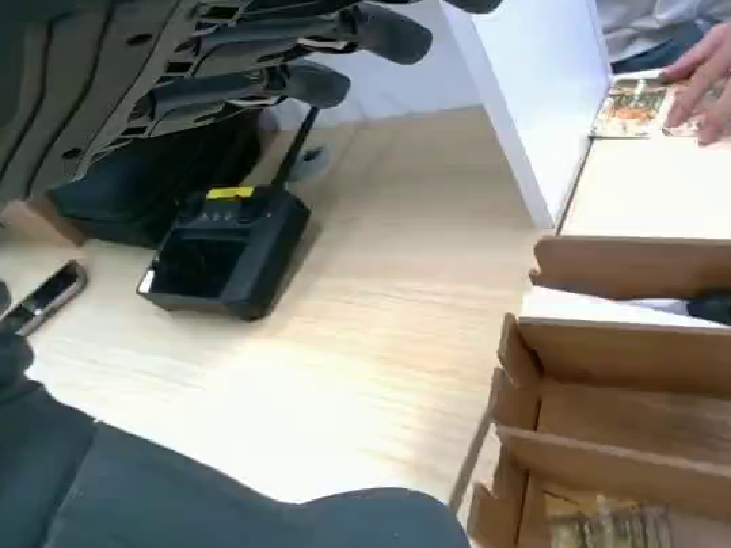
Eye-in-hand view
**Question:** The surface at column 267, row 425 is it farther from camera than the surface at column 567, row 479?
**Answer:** yep

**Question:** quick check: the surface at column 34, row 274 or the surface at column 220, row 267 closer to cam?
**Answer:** the surface at column 220, row 267

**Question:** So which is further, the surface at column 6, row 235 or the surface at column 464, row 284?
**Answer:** the surface at column 6, row 235

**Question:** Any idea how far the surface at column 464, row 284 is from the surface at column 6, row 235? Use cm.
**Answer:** roughly 97.3 cm

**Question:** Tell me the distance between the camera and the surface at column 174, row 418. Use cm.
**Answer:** roughly 53.9 cm

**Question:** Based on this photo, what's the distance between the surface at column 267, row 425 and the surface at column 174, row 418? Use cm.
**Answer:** roughly 11.2 cm

